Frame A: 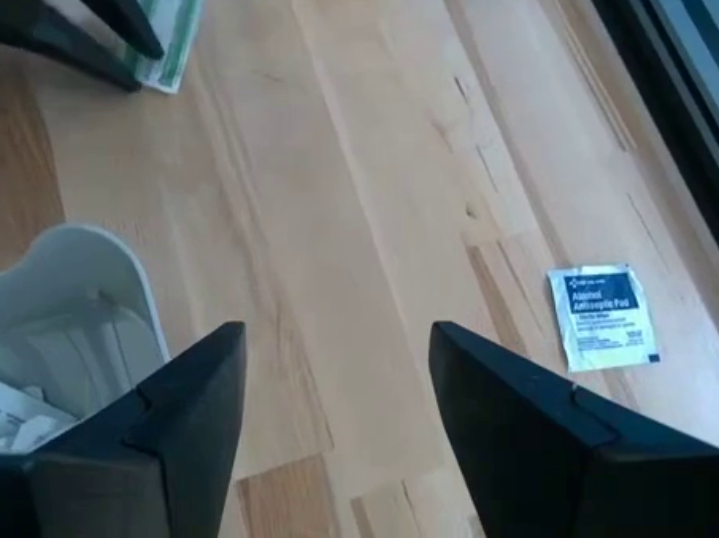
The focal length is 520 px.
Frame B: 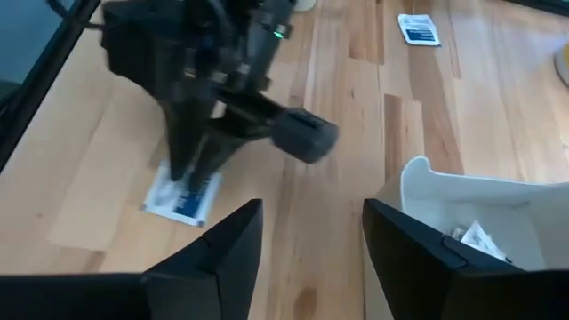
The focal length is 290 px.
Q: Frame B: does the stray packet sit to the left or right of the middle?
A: Right
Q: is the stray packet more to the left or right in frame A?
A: Right
